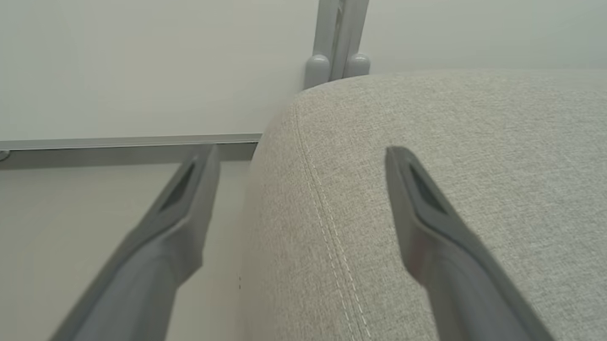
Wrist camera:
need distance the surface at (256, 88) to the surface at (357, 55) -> 17.7 cm
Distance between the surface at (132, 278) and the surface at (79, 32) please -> 61.1 cm
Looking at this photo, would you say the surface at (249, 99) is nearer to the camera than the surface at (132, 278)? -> Nope
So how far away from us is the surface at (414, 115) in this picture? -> 33.9 cm
